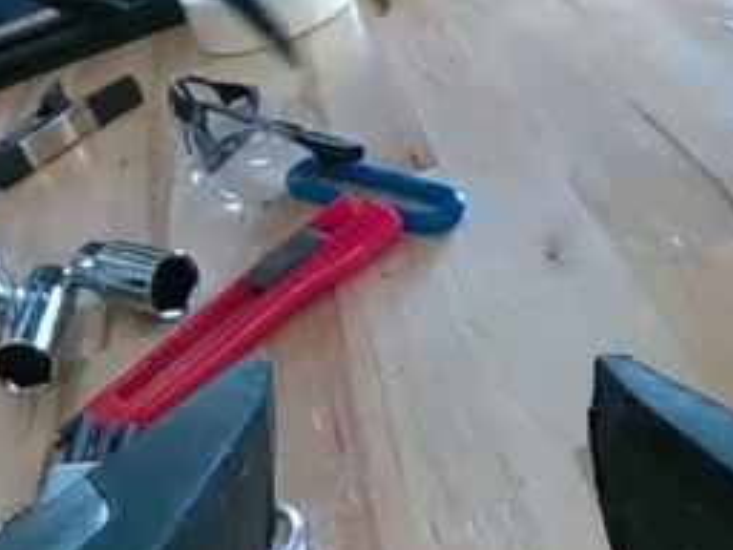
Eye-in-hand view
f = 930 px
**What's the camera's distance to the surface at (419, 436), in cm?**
29.1

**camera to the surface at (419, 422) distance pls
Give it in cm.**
29.5

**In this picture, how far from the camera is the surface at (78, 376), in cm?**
37.2

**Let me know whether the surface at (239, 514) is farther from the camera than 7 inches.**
nope

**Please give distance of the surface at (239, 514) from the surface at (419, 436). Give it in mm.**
209

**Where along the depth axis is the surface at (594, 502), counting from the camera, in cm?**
25.2

